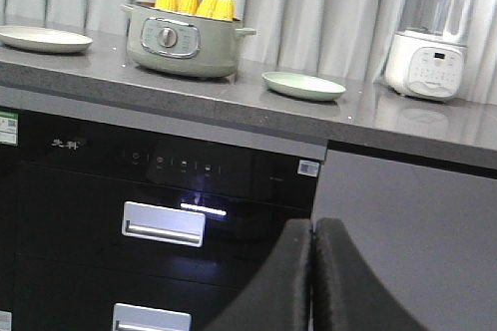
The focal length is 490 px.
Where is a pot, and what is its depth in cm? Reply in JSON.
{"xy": [175, 43], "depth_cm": 100.9}
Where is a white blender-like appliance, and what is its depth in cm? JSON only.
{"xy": [426, 61], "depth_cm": 134.6}
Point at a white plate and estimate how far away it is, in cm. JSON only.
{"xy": [11, 36], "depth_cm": 101.9}
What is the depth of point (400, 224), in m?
1.011
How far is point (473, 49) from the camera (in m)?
1.546
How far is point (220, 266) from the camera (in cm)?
104.5
